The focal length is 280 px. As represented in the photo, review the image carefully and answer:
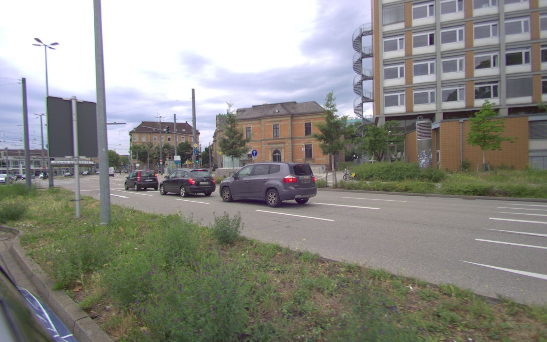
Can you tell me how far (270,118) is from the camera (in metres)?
54.9

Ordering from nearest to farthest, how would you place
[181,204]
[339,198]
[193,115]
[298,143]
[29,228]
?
[29,228], [181,204], [339,198], [193,115], [298,143]

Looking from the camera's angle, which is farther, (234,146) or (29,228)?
(234,146)

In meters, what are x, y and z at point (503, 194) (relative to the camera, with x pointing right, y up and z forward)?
(10.67, -1.09, 12.94)

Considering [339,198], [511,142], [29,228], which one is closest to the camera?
[29,228]

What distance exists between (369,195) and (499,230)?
999 centimetres

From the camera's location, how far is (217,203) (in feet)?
40.3

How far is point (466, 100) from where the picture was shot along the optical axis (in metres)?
35.4

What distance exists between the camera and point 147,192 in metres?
21.1

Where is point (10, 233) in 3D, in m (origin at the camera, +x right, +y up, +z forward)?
(-6.30, -1.51, 6.93)

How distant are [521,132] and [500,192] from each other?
15.7 metres

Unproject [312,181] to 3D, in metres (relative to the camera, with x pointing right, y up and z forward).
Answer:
(1.61, -0.40, 10.56)

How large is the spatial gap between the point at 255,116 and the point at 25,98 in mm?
42792

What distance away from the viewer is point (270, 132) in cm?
5552

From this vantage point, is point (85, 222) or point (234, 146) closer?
point (85, 222)

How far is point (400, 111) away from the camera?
37.9 m

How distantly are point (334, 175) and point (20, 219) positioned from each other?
1541 cm

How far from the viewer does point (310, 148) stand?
54168 millimetres

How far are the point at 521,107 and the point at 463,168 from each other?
54.2 ft

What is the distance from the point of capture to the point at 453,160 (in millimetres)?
25494

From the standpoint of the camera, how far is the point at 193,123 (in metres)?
33.6

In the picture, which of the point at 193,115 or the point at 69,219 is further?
the point at 193,115

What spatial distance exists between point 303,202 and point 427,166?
13.4 metres
